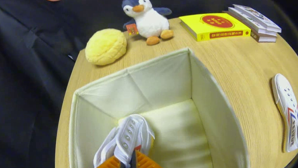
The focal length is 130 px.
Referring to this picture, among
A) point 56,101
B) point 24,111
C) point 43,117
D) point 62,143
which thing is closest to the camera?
point 62,143

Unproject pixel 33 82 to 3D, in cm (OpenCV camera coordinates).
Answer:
(-72.8, -4.1, 57.9)

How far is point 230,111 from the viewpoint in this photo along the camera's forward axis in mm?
107

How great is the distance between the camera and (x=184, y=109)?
277mm

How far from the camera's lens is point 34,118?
0.51m

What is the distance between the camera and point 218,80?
30.7cm

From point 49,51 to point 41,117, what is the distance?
1.640 feet

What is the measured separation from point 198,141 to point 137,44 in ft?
1.41

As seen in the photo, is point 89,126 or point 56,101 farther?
point 56,101

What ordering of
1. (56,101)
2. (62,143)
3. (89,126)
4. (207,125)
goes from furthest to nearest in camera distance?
1. (56,101)
2. (62,143)
3. (207,125)
4. (89,126)

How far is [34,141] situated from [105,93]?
706mm

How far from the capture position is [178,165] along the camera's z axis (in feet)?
0.69

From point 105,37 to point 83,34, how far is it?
44.2cm

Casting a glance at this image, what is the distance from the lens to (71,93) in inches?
18.47

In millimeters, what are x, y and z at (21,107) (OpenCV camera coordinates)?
(-707, 118, 440)

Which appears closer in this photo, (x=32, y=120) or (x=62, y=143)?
(x=62, y=143)

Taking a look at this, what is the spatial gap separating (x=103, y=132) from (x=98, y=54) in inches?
11.69

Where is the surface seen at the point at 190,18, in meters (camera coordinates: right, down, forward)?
(0.183, -0.314, 0.450)

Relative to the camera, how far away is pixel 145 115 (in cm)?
29.1

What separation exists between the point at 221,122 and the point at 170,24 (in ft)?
1.74

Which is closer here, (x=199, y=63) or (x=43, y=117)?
(x=199, y=63)

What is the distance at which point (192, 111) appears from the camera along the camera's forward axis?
10.62 inches

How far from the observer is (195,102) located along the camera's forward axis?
26.2 centimetres
